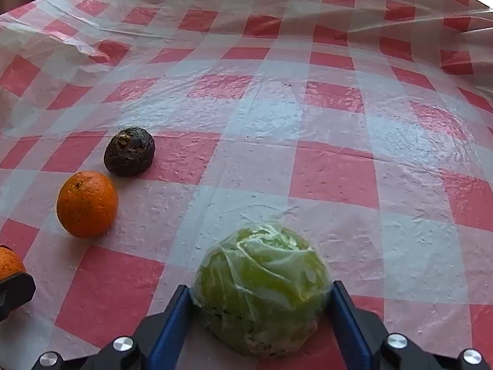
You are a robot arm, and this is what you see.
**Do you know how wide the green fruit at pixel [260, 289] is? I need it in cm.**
5.4

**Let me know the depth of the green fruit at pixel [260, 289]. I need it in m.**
0.095

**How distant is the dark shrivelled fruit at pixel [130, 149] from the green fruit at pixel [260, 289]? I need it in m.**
0.135

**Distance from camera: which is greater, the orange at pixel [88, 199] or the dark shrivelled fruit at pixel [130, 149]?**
dark shrivelled fruit

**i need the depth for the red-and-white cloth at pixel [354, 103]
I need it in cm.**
23.0

